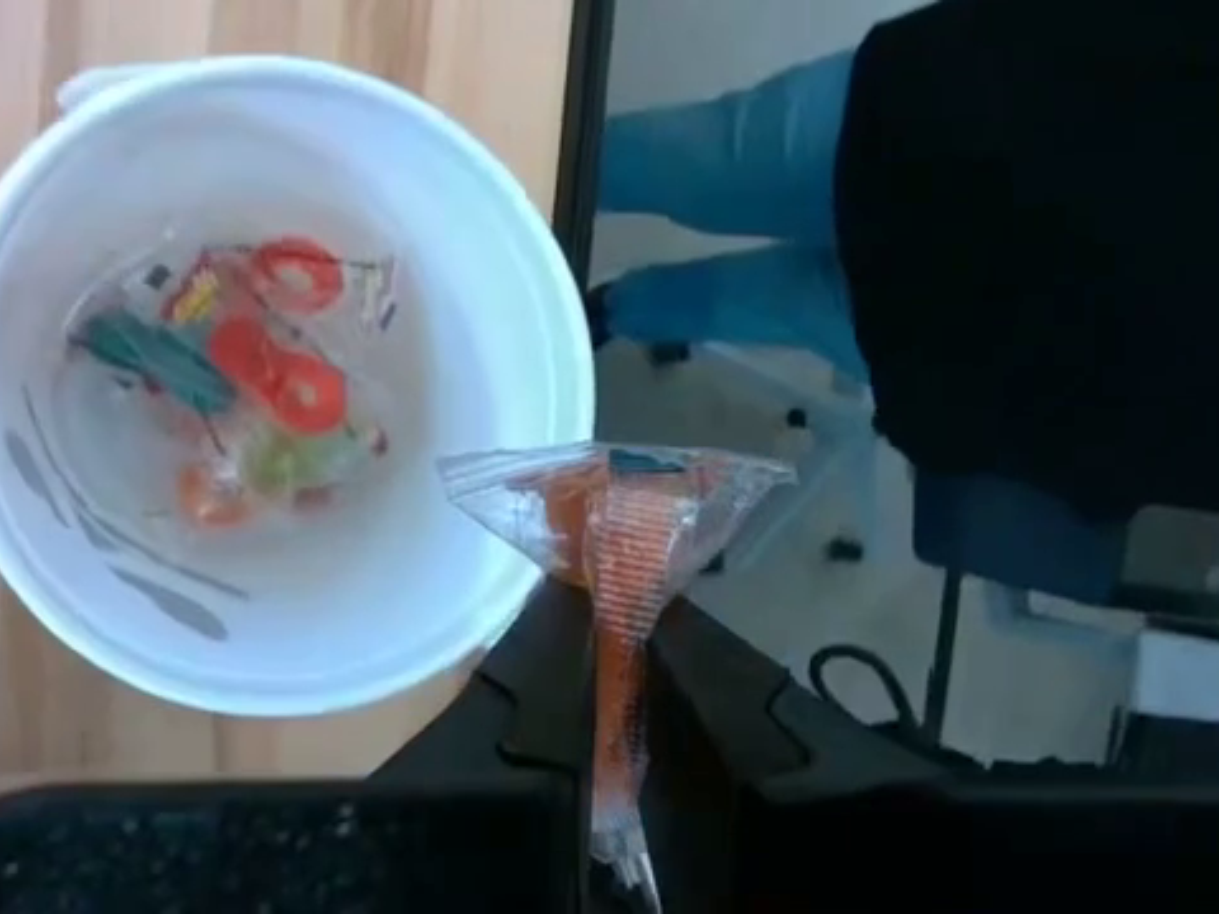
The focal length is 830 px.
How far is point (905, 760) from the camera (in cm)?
6.1
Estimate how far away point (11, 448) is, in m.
0.18
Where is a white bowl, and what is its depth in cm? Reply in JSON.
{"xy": [16, 531], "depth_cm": 16.4}
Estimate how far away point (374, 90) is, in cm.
18.6
